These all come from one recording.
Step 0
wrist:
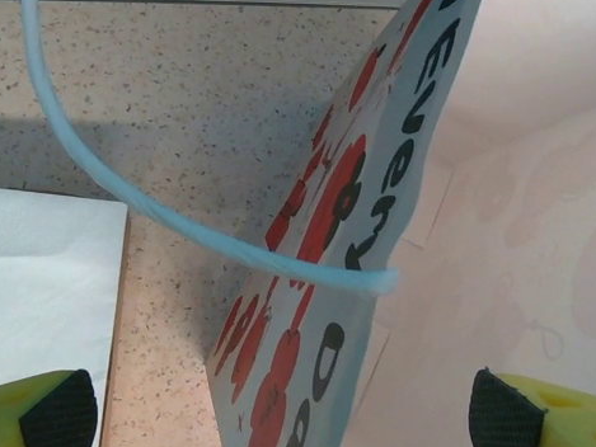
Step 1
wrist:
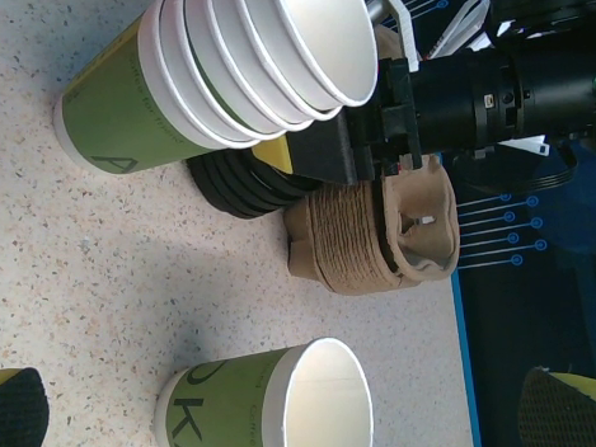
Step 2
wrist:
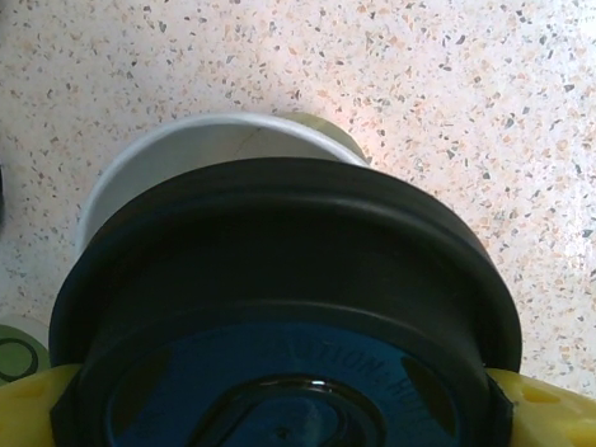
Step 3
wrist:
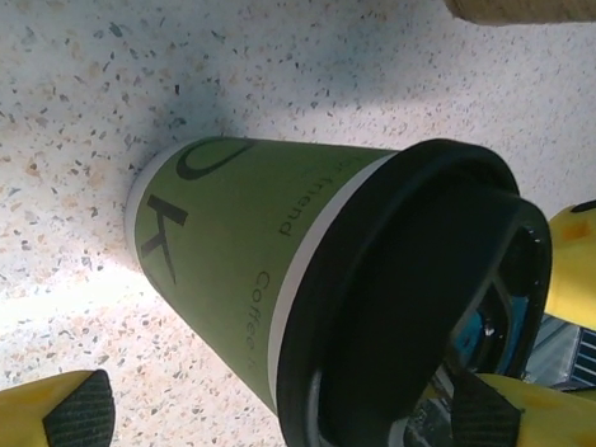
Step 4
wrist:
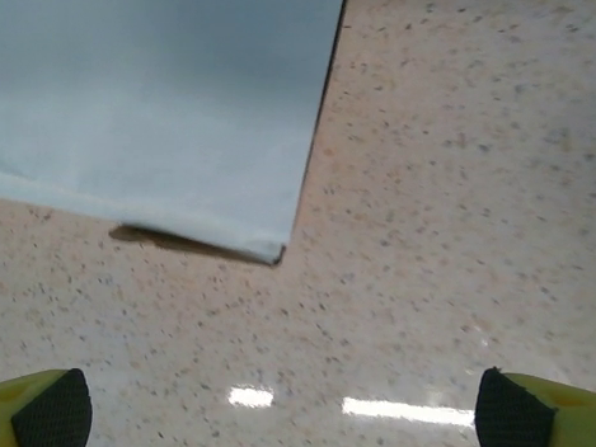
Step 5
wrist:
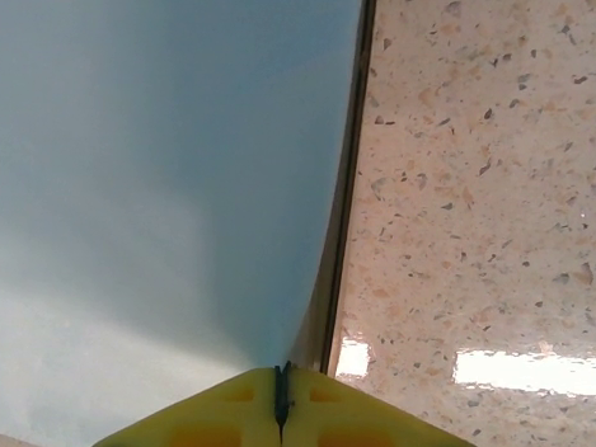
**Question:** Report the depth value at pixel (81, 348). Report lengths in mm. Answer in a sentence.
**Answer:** The depth is 174 mm.

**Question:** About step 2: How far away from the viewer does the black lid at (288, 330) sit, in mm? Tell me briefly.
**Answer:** 70 mm, roughly.

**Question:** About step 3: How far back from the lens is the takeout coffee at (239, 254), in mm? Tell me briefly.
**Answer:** About 114 mm.

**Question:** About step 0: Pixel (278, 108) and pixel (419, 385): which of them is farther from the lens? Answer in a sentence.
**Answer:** It would be pixel (278, 108).

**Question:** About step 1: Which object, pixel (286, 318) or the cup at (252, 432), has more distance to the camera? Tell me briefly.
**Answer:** Probably pixel (286, 318).

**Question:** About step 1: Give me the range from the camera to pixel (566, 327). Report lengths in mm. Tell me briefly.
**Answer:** Looks like 763 mm.

